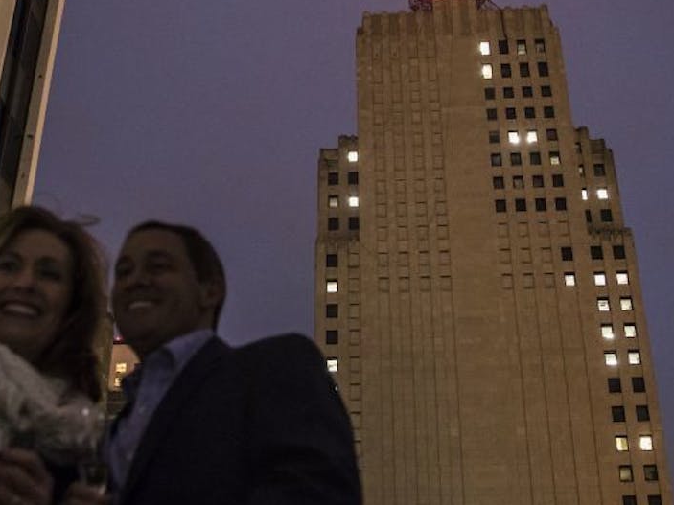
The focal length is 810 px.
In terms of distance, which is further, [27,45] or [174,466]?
[27,45]

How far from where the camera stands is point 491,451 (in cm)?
5523

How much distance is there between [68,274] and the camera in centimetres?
248

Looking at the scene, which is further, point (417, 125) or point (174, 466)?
point (417, 125)

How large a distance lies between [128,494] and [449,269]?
198 feet

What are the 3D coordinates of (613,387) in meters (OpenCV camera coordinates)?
(19.65, 9.65, 58.30)

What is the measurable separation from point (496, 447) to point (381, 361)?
10.1 m

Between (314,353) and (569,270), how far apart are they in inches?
2452

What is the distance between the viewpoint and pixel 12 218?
2.57m

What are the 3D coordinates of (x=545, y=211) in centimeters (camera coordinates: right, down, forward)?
(1640, -324, 6441)

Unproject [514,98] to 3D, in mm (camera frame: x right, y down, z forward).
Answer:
(15141, -13192, 69704)

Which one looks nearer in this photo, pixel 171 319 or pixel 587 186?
pixel 171 319

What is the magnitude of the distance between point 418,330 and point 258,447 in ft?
192

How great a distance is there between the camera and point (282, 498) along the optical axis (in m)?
2.09

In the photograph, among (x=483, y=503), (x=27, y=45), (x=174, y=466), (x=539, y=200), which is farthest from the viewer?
(x=539, y=200)

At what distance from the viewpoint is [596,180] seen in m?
69.0

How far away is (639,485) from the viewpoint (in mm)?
55187

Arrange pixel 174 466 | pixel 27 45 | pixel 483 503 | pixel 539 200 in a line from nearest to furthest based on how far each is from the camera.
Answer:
pixel 174 466, pixel 27 45, pixel 483 503, pixel 539 200

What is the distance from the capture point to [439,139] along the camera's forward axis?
222ft

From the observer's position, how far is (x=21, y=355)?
2.29 metres

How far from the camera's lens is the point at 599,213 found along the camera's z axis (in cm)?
6686

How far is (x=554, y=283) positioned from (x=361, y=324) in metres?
14.8

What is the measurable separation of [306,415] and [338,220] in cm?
6500
